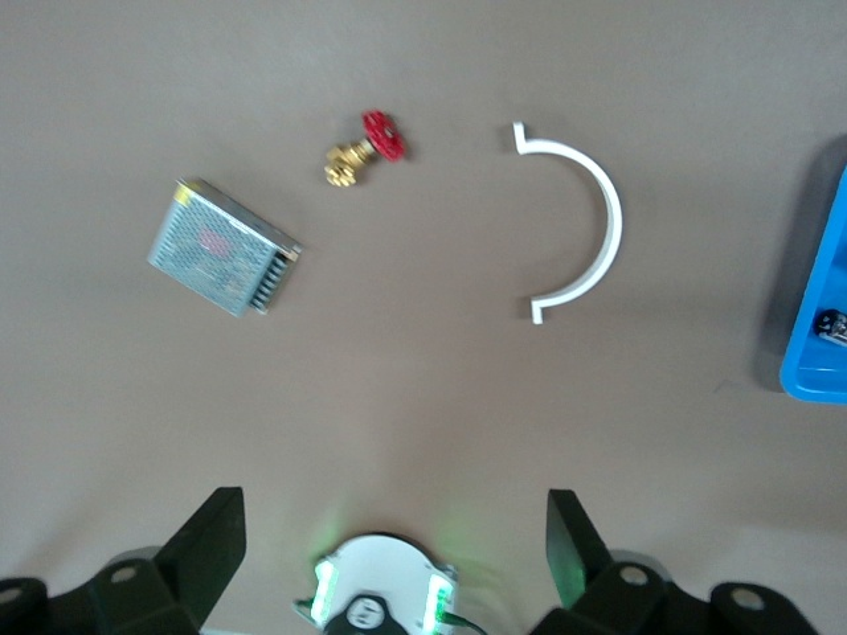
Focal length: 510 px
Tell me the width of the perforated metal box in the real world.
13.1 cm.
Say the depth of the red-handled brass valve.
46.7 cm.
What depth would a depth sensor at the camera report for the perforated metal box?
53.1 cm.
